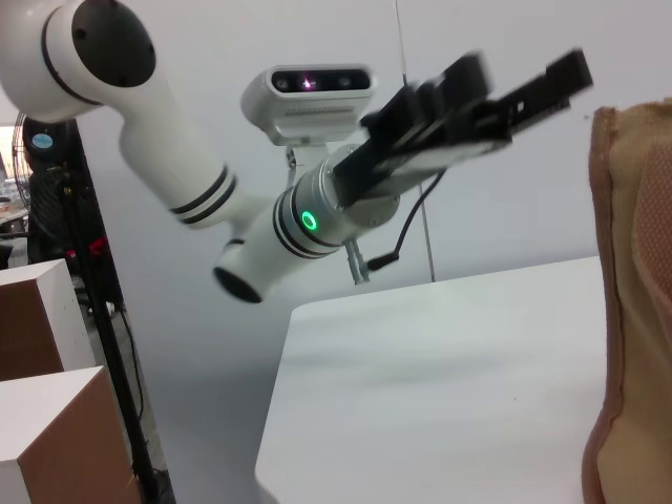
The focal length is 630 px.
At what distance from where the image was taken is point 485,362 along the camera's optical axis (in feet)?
1.999

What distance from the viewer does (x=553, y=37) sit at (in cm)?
78.5

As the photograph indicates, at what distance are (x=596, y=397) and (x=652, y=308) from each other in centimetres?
36.1

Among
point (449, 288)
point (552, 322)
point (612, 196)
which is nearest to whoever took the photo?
point (612, 196)

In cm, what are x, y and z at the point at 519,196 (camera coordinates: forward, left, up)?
(84.2, -23.3, 7.5)

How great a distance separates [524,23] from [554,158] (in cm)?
17.2

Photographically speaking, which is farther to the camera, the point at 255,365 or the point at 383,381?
the point at 255,365

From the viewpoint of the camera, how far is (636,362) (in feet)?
0.644

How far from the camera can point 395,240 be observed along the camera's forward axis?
86.5 centimetres

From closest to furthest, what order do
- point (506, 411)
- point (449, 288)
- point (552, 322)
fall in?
point (506, 411), point (552, 322), point (449, 288)

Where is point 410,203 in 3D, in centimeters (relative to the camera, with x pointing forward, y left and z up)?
(85.1, -9.0, 6.8)

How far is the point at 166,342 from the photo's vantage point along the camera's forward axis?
0.919 m

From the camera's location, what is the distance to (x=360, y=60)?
795mm

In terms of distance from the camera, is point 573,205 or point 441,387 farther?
point 573,205

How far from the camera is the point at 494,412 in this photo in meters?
0.524

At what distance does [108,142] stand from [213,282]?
231 mm

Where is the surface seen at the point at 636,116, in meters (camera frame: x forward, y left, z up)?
(0.206, -0.094, 0.044)

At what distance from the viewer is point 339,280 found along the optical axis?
0.882 m

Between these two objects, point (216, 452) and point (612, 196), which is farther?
point (216, 452)

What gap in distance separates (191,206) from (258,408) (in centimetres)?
47.6

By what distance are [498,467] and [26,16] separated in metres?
0.453

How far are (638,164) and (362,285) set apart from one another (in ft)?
2.287

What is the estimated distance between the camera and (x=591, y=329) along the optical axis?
63.5 centimetres
